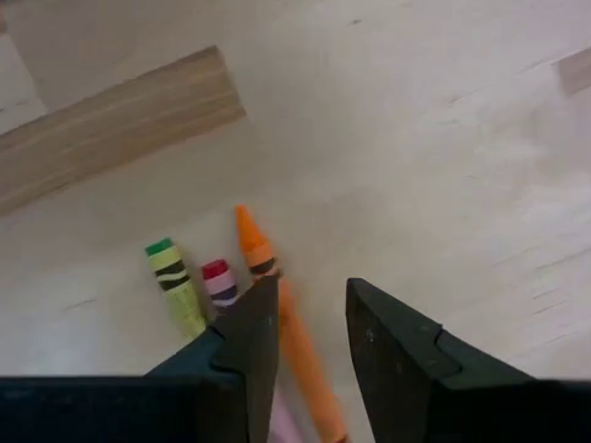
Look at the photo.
Two claims: the yellow-green crayon at [166, 263] is to the left of the orange crayon at [259, 256], or the yellow-green crayon at [166, 263] is to the right of the orange crayon at [259, 256], from the camera's view. Which direction appears in the false claim: right or left? Answer: right
If the photo were rotated 180 degrees, which side of the orange crayon at [259, 256] would the yellow-green crayon at [166, 263] be on, left or right? Answer: right
